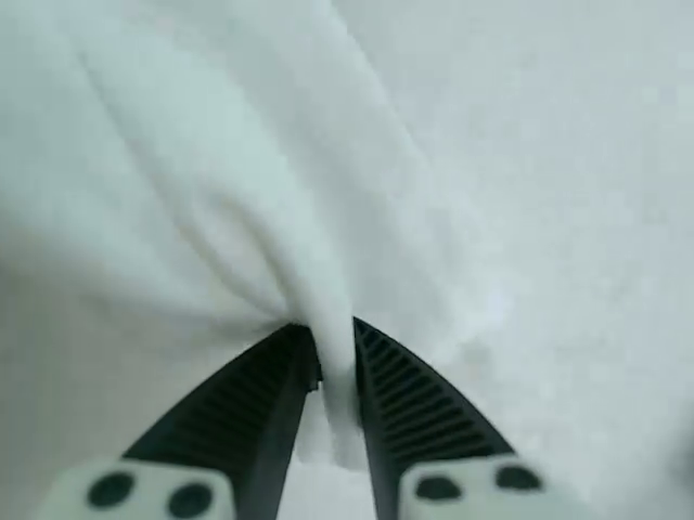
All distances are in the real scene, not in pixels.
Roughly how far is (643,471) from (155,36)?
173mm

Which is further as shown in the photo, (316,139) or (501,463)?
(316,139)

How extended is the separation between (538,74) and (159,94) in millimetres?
86

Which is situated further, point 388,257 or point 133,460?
point 388,257

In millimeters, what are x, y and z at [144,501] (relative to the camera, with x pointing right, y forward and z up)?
(-31, 71, -35)

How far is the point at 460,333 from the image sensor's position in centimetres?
12.9

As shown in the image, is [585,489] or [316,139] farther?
[585,489]

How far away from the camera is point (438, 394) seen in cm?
10.0

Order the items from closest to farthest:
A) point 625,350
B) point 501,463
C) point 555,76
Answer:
point 501,463, point 555,76, point 625,350

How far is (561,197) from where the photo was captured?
4.67 inches

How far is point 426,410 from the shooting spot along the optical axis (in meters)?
0.096

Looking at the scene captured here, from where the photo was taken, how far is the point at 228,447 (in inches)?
3.39

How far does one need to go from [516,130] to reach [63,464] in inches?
6.10

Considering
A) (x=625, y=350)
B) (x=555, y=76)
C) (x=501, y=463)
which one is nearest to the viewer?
(x=501, y=463)

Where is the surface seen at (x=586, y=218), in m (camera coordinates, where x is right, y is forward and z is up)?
(0.056, 0.120, 0.010)

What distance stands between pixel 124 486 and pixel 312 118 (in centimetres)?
8.2

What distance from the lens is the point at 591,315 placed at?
128 millimetres

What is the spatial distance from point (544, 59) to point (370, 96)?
0.040 meters

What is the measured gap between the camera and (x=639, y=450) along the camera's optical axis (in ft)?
0.459

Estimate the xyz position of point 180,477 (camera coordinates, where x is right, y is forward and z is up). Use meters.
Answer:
(-0.027, 0.075, -0.033)

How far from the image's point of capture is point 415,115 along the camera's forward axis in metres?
0.113

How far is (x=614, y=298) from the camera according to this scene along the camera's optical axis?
0.126 m

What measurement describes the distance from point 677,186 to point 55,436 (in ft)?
0.585
